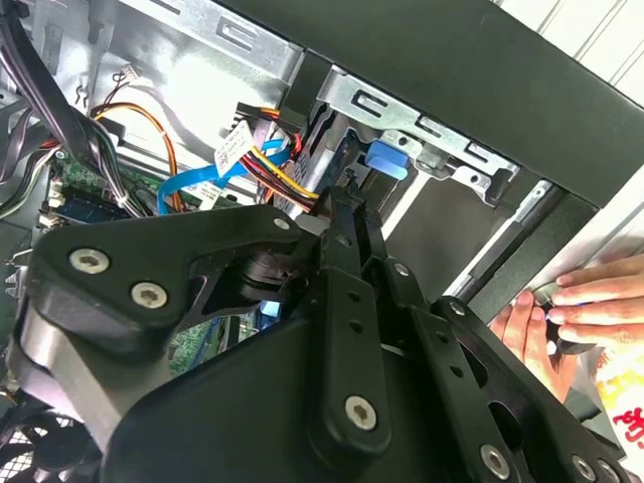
Prompt: What's the camera's distance to point (356, 209)?
Response: 6.2 inches.

Prompt: How far apart, point to point, are point (287, 420) and the blue carrier @ (392, 157)?
Response: 4.5 inches.

Prompt: I'd like the distance from the camera to the blue carrier @ (392, 157).
Response: 6.0 inches.

Prompt: Is it point (473, 142) or point (321, 125) that's closer to the camera?
Response: Point (473, 142).

Prompt: Say whether point (287, 420) sits closer to the lens than point (332, 304) does. Return a boolean.
Response: True

Prompt: Depth reading at point (427, 187)?
Response: 10.9 inches.

Prompt: How far from point (473, 142) is point (332, 304)?
Response: 3.6 inches.

Prompt: Could you check if point (119, 212) is closer to the camera than 20 inches? Return a boolean.
Response: True

